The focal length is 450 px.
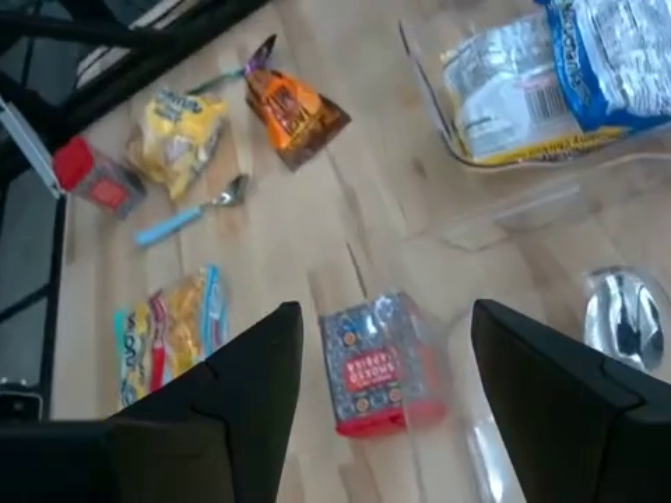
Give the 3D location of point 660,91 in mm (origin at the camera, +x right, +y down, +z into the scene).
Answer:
(193, -95, 259)

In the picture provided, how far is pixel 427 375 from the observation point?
28.5cm

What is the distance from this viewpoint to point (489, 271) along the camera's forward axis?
0.322 meters

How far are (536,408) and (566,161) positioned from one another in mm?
290

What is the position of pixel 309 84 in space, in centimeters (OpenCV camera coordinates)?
(-2.8, -18.2, 49.6)

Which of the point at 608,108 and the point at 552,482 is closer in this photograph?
the point at 552,482

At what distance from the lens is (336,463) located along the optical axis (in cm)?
32.0

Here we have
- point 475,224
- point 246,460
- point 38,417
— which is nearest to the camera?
point 246,460

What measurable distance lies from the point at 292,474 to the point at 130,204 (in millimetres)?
369

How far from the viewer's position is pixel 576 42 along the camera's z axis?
29.5 cm

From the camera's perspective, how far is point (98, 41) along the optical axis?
59.1 cm

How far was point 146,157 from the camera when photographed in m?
0.516

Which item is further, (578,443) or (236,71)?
(236,71)

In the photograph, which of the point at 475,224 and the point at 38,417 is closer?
the point at 475,224

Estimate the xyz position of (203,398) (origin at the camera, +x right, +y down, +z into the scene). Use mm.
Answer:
(-18, 20, 64)

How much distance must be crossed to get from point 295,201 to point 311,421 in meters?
0.200

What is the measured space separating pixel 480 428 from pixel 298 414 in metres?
0.136

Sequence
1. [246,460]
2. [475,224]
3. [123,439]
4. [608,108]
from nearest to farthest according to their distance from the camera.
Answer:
[123,439]
[246,460]
[608,108]
[475,224]

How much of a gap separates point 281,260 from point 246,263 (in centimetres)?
4.0

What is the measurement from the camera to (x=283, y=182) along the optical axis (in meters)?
0.455

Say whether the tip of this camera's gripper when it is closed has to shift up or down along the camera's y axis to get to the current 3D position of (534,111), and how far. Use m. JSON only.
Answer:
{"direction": "up", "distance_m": 0.113}

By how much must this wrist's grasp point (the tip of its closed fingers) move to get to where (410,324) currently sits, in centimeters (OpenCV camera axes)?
(3.3, 2.9, 18.3)

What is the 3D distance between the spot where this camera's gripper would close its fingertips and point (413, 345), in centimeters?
18.3

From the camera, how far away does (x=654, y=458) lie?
5.4 cm

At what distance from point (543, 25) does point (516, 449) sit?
32.6 cm

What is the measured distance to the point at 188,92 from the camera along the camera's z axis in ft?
1.960

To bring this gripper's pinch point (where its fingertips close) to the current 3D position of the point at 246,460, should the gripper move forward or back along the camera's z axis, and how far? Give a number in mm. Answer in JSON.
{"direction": "back", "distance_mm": 41}
